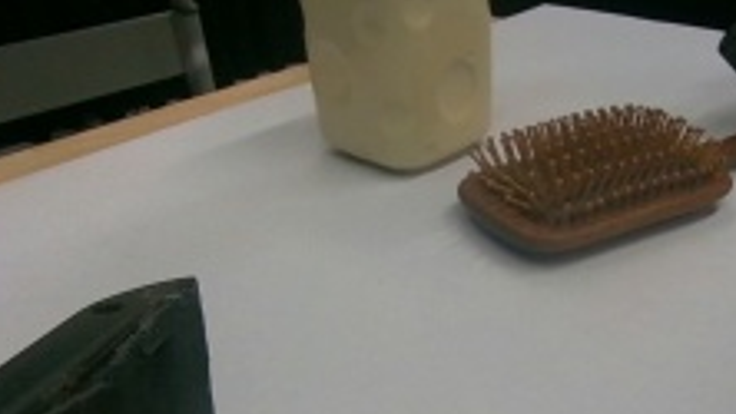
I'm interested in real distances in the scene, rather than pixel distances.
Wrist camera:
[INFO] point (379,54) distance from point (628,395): 214 millimetres
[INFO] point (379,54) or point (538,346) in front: Point (538,346)
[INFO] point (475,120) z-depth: 417 millimetres
